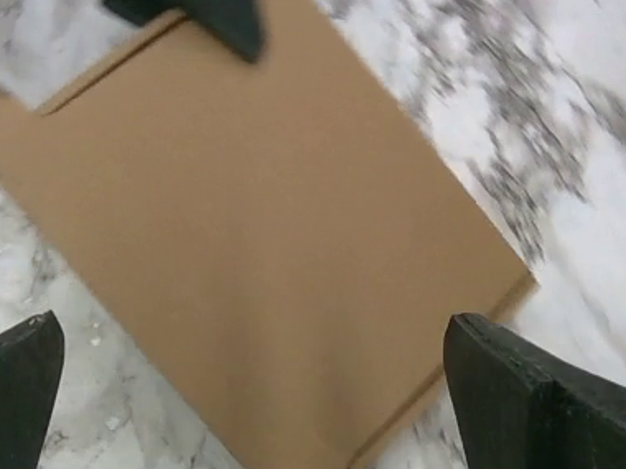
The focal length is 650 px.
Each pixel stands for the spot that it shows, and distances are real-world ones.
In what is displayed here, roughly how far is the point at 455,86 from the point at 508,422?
0.33 meters

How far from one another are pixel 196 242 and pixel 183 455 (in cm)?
10.9

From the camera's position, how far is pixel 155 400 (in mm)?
316

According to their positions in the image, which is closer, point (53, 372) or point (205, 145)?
point (53, 372)

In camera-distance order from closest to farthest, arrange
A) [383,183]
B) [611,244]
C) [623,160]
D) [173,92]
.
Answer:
[173,92] → [383,183] → [611,244] → [623,160]

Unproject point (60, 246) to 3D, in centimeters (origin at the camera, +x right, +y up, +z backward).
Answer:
(-9.9, -0.4, -24.9)

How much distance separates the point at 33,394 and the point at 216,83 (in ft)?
0.60

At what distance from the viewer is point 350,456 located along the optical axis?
0.27 metres

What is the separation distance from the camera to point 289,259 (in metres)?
0.28

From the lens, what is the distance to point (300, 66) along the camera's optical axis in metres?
0.29

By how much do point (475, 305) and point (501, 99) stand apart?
16.4 centimetres

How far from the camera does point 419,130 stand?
308 millimetres

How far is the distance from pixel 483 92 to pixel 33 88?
283 millimetres

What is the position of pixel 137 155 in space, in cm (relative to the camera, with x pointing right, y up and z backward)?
(-7.3, 3.3, -26.5)

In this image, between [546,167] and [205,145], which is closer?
[205,145]

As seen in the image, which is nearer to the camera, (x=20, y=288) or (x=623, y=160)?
(x=20, y=288)

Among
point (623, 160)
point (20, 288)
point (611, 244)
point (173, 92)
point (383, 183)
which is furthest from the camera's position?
point (623, 160)

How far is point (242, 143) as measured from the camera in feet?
0.92

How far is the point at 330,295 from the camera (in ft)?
0.93

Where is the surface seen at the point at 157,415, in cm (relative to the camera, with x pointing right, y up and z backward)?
(-7.6, -8.9, -31.2)

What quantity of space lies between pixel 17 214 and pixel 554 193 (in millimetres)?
308

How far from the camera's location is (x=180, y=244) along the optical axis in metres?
0.27

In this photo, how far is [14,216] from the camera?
35.9 centimetres
